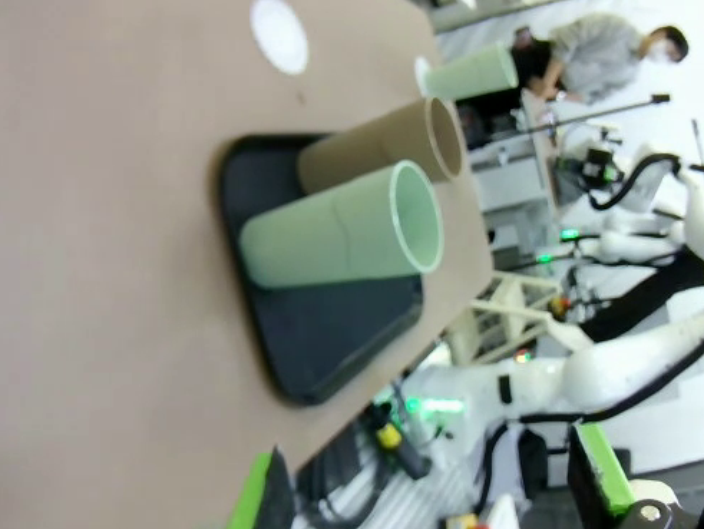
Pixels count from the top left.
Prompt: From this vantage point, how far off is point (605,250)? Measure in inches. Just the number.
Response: 84.6

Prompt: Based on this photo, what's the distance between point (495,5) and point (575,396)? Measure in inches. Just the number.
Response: 121.8

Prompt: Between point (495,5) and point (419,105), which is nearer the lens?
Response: point (419,105)

